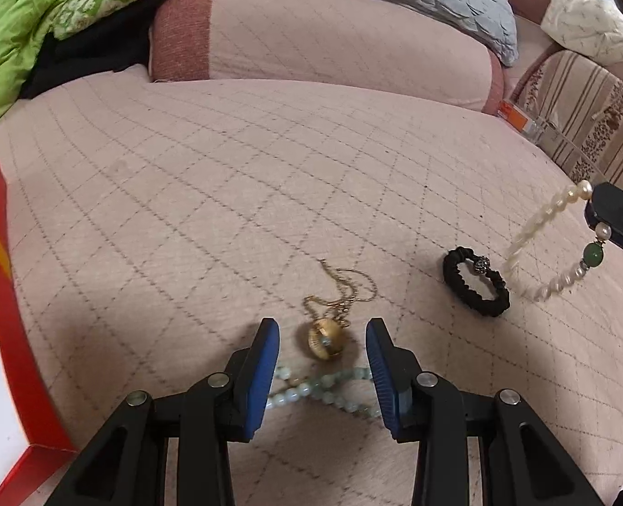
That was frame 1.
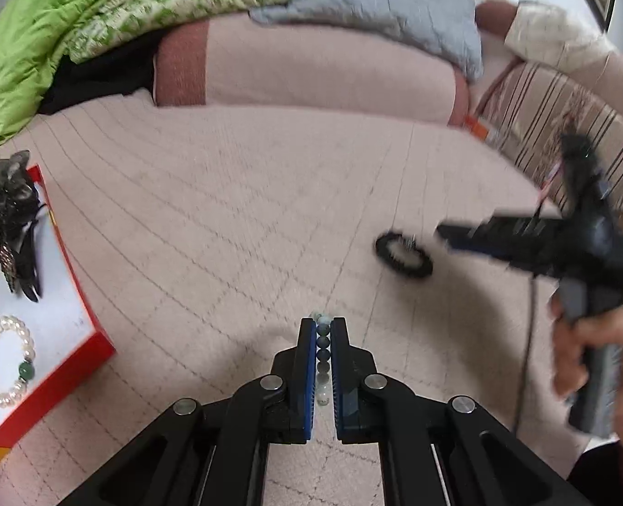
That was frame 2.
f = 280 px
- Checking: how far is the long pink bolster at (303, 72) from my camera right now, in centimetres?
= 46.8
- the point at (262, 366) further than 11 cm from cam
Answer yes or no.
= Yes.
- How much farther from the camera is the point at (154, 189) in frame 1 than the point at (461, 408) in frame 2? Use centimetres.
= 11.4
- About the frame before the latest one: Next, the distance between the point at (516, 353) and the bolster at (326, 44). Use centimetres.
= 48.3
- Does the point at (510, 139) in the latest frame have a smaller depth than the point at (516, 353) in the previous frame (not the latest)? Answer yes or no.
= No.
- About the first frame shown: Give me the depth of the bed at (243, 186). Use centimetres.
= 19.0
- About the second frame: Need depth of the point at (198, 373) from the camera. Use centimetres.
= 15.0
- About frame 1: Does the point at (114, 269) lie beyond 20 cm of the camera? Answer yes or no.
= No.
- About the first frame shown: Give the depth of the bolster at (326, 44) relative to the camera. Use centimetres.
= 37.0
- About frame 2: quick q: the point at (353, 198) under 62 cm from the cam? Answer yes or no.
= Yes.
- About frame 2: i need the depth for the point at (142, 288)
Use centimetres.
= 17.7
